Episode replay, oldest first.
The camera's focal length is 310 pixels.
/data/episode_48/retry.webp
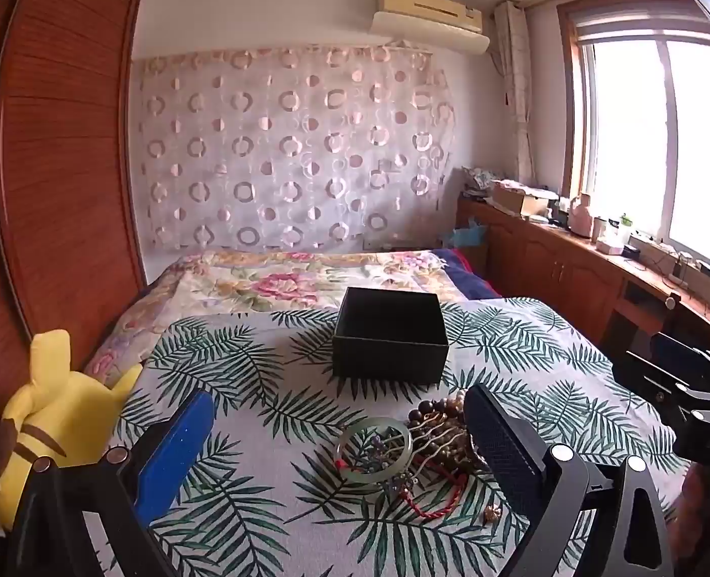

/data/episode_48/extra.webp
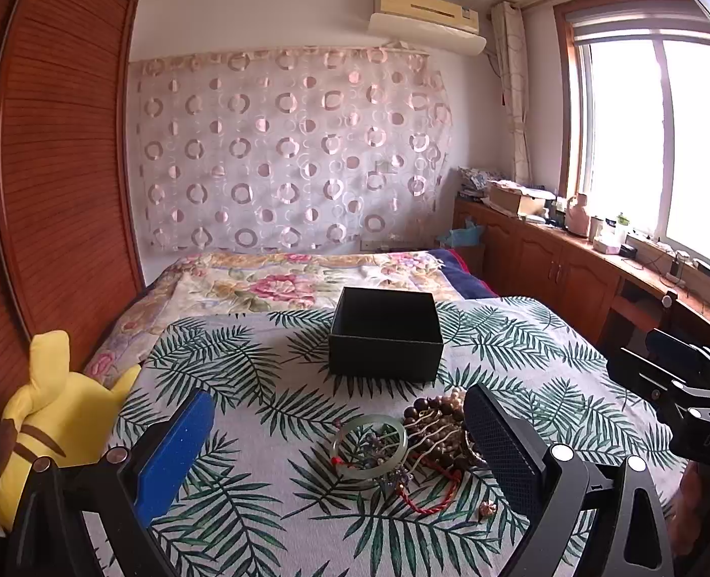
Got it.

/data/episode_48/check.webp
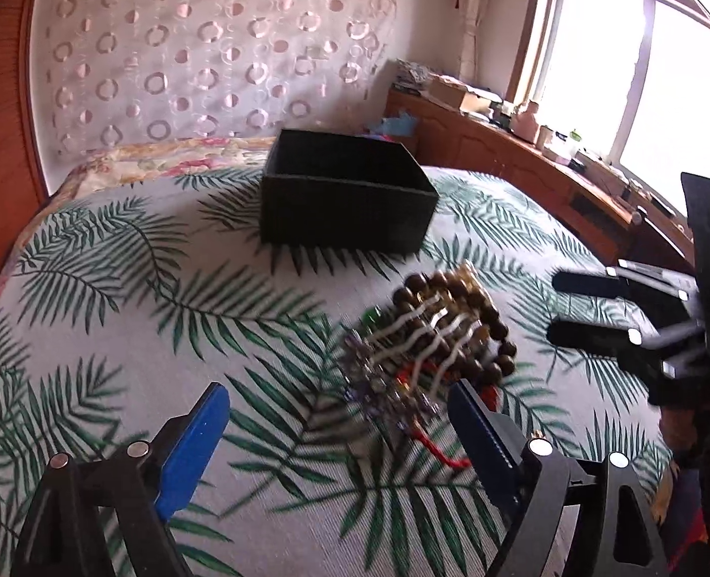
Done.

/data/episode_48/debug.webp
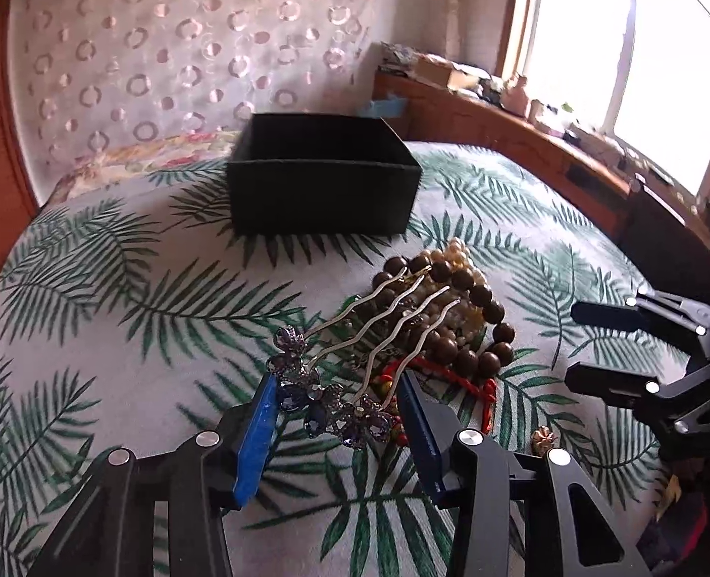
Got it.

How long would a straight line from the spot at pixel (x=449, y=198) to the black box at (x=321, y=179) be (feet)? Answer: 0.5 feet
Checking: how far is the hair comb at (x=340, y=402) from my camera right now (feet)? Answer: 0.4 feet
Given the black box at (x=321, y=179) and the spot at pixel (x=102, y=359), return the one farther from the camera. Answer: The black box at (x=321, y=179)
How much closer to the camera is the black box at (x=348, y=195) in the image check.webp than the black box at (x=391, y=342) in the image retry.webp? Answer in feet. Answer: 0.4 feet
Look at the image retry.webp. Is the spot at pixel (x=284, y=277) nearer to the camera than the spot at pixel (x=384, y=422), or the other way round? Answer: The spot at pixel (x=384, y=422)
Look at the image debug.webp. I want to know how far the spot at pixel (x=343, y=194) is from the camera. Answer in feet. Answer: 0.6 feet
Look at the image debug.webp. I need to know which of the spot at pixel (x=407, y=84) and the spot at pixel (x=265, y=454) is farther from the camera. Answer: The spot at pixel (x=407, y=84)
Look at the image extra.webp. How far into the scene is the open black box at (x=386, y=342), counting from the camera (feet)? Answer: 1.1 feet
